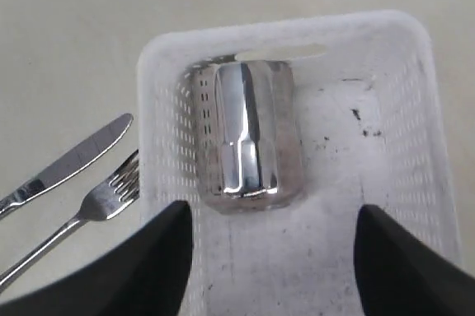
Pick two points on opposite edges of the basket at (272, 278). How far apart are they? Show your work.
True size: about 14.6 cm
Edges: (141, 201), (447, 168)
Size in the image = sqrt((447 - 141)^2 + (201 - 168)^2) = 308 px
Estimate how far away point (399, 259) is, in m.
0.086
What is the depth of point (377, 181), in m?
0.274
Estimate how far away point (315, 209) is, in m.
0.275
